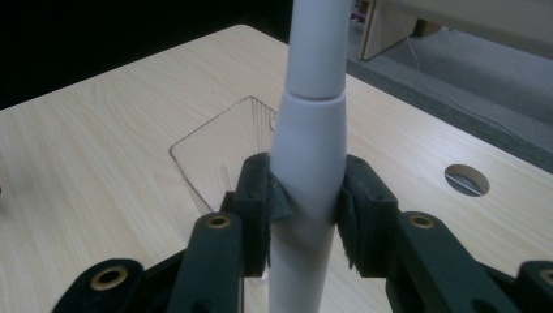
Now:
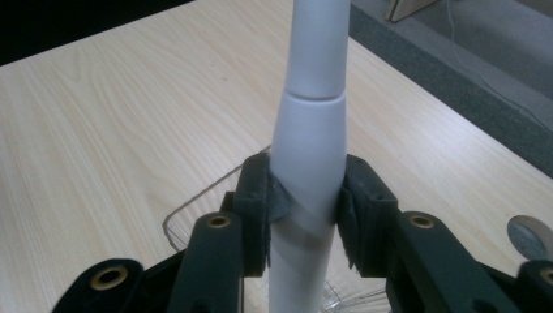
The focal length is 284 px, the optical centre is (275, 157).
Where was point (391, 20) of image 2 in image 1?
[363, 58]
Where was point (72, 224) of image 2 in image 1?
[94, 199]
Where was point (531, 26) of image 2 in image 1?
[486, 54]
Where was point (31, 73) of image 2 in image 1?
[58, 101]
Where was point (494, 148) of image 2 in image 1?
[433, 122]
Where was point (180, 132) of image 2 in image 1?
[179, 130]
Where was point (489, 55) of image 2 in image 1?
[454, 80]
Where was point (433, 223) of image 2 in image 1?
on the gripper
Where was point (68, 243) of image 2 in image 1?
[92, 211]
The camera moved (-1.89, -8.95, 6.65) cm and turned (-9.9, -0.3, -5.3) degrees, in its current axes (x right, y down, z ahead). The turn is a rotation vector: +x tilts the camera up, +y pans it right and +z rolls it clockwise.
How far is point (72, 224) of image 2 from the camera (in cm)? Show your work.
In image 1: (94, 199)
Lens distortion: small
Corrected for the turn = (94, 199) rotated by (9.9, 0.3, 5.3) degrees = (96, 133)
Shift in y = 133 - 224 = -91 px
Pixels from centre = 133 - 157 = -24 px
Depth = (focal length * move down - pixels from centre * move ahead) / shift = (284 * (-8.95) - (-24) * 6.65) / (-91) = (-2541.8 - (-159.6)) / (-91) = -2382.2 / (-91) = 26.2 cm
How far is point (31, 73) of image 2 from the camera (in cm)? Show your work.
In image 1: (58, 101)
Lens distortion: small
Corrected for the turn = (58, 101) rotated by (9.9, 0.3, 5.3) degrees = (57, 27)
Shift in y = 27 - 73 = -46 px
Pixels from centre = 27 - 157 = -130 px
Depth = (focal length * move down - pixels from centre * move ahead) / shift = (284 * (-8.95) - (-130) * 6.65) / (-46) = (-2541.8 - (-864.5)) / (-46) = -1677.3 / (-46) = 36.5 cm
